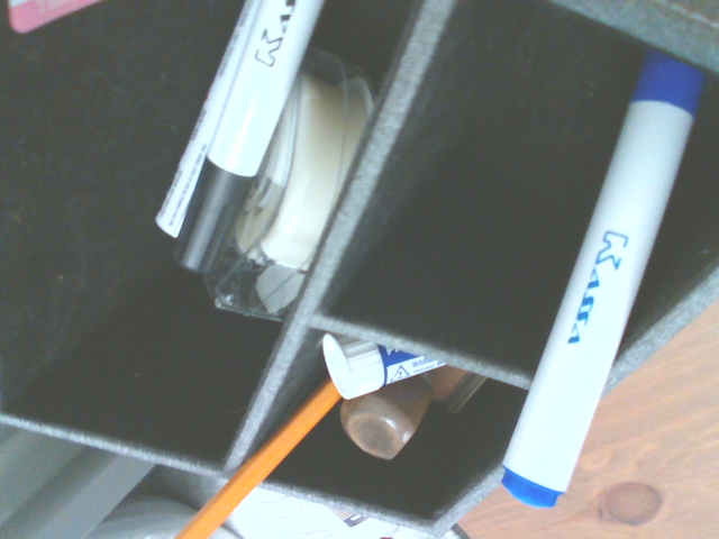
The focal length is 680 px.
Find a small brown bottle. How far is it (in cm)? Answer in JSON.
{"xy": [384, 416], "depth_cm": 20.3}
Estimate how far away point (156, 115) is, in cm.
19.4
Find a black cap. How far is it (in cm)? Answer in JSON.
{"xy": [214, 220], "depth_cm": 20.6}
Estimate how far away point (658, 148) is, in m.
0.14
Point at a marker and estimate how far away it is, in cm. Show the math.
Pixel: (603, 273)
Edges: (573, 272), (636, 294)
Size in pixels = √((636 - 573)² + (294 - 272)²) = 67 px
Real size ≈ 1.3 cm
Distance from the camera = focal length × real size / size in pixels = 680 × 1.3 / 67 = 13.2 cm
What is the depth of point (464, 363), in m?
0.16
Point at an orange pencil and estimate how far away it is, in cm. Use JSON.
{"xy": [262, 464], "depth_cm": 21.3}
